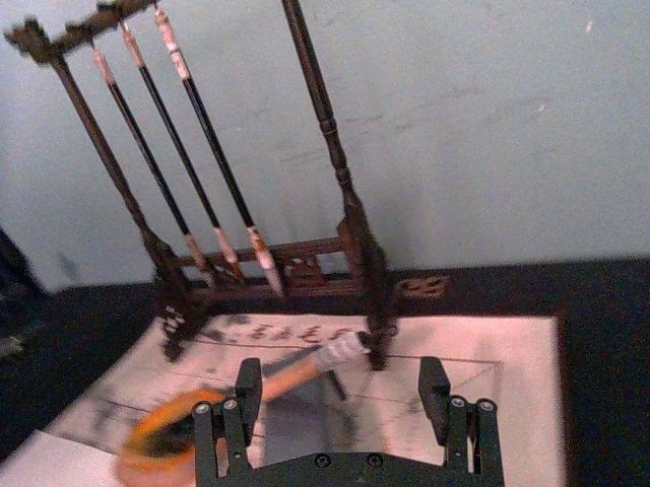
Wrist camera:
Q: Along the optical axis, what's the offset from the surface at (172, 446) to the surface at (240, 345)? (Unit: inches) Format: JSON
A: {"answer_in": 5.5}
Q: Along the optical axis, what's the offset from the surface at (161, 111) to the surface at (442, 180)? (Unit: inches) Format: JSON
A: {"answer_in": 2.5}
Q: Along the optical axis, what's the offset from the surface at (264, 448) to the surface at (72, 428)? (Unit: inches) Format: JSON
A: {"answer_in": 7.3}
